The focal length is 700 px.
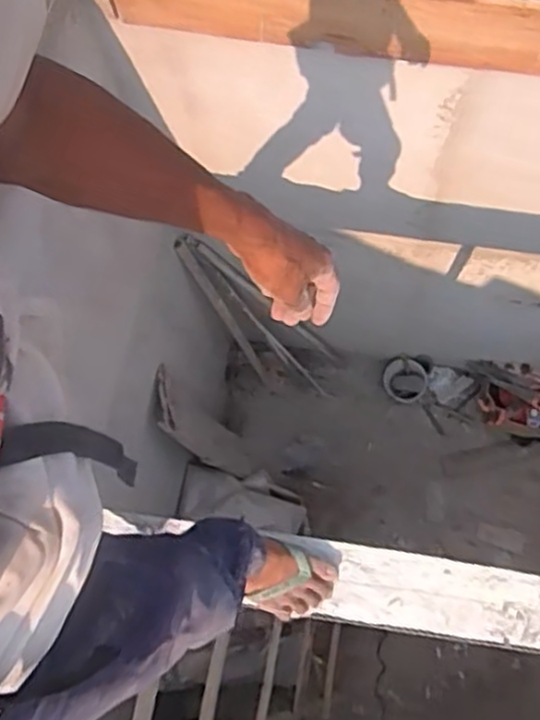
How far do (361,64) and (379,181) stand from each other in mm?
707

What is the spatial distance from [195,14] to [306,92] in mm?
435

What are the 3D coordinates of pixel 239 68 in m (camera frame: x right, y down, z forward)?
(-0.095, -0.896, 2.015)

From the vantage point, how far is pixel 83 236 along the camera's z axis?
2.208m

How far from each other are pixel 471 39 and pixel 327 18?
1.309 ft

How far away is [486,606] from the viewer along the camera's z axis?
1.293m

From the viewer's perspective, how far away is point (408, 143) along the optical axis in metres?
2.308

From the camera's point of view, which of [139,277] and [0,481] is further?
[139,277]

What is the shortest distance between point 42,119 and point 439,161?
85.82 inches

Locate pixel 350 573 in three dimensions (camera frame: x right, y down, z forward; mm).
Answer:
(150, 356, 1332)

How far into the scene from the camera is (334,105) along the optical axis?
2169 millimetres

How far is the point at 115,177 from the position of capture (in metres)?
0.472

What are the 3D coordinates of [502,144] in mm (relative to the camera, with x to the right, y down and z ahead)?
(788, -736, 2201)

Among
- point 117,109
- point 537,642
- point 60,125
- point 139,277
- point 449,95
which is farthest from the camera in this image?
point 139,277

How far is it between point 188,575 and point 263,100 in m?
1.650

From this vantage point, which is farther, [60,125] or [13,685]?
[13,685]

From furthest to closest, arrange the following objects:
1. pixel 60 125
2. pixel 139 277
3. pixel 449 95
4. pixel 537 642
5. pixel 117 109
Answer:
pixel 139 277, pixel 449 95, pixel 537 642, pixel 117 109, pixel 60 125

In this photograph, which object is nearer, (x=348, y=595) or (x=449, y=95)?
(x=348, y=595)

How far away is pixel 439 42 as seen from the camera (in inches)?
69.24

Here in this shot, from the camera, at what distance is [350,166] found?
250.9 cm

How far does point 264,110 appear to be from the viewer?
2144 millimetres

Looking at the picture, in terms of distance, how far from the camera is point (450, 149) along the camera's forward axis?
7.506ft

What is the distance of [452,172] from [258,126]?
0.751m
